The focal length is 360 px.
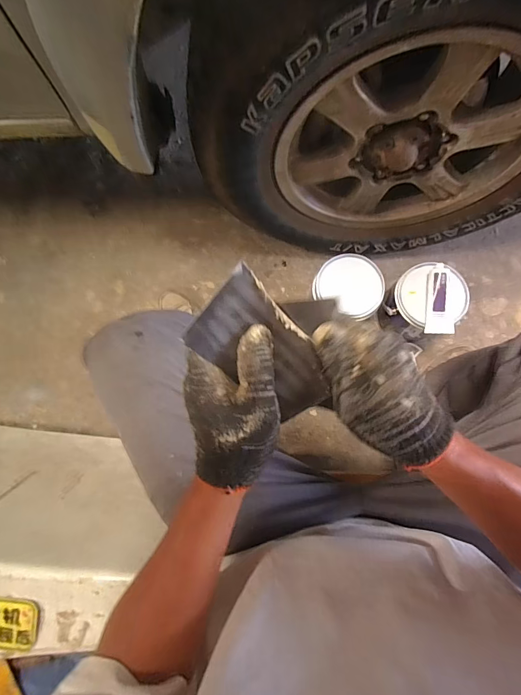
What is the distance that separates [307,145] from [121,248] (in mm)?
566

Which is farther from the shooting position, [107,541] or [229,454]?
[107,541]

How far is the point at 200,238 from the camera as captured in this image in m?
0.953

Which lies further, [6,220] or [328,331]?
[6,220]

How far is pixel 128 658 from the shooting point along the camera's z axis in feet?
0.902

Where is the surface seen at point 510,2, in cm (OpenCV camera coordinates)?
(25.6, -35.4, 36.6)

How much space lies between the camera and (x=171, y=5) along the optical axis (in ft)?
2.075

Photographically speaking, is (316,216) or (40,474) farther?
(316,216)

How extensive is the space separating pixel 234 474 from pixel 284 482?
0.663 ft

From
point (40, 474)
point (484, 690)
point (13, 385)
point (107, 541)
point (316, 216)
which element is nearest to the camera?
point (484, 690)

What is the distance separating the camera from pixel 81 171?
3.158 ft

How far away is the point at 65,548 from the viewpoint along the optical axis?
50.1cm

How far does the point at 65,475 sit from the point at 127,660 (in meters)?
0.474

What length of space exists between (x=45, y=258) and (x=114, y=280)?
187 millimetres

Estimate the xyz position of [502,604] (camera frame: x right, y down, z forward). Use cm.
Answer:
(20.2, 21.4, 29.8)

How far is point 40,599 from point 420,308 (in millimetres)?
794

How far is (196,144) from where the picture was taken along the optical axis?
0.571 metres

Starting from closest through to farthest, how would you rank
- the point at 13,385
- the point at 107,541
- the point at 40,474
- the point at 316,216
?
the point at 107,541 → the point at 40,474 → the point at 316,216 → the point at 13,385

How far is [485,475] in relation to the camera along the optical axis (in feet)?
0.872

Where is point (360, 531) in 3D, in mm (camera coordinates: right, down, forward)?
(110, 204, 397)

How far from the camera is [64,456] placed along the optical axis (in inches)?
28.81

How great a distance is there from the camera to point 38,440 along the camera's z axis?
767mm

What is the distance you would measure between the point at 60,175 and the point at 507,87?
39.66 inches
